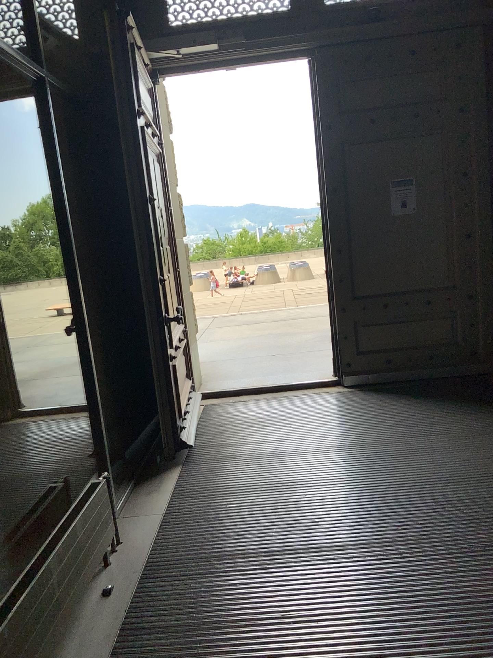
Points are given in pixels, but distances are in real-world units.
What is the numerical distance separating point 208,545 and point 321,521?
1.88ft

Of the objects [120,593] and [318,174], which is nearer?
[120,593]

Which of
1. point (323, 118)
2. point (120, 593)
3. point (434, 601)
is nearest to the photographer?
point (434, 601)

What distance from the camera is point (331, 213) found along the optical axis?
15.6 ft

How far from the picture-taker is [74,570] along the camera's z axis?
213 centimetres

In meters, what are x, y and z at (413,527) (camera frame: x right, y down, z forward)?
(0.79, 0.95, 2.59)

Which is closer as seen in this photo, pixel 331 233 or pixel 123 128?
pixel 123 128

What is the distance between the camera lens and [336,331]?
4914 mm

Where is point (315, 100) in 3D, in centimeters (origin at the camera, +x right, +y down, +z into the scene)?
(59, -194, 469)

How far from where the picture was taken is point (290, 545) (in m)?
2.57

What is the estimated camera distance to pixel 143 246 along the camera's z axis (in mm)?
3447

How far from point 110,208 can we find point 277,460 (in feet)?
7.29

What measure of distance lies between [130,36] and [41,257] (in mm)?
1471

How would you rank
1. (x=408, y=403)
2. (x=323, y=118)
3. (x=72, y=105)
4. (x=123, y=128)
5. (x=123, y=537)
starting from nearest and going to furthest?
(x=123, y=537)
(x=123, y=128)
(x=72, y=105)
(x=408, y=403)
(x=323, y=118)

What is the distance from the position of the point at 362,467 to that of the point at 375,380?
1744 mm

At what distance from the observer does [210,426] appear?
4.28 m

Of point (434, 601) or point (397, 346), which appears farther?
point (397, 346)

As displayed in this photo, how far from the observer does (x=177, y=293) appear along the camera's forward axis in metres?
4.88

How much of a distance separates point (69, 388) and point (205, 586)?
5.92ft

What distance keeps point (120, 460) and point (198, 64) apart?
3155 mm

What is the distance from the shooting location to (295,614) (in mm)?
2104

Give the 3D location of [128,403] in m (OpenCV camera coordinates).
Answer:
(-0.95, 0.61, 4.36)

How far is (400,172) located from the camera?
4680mm
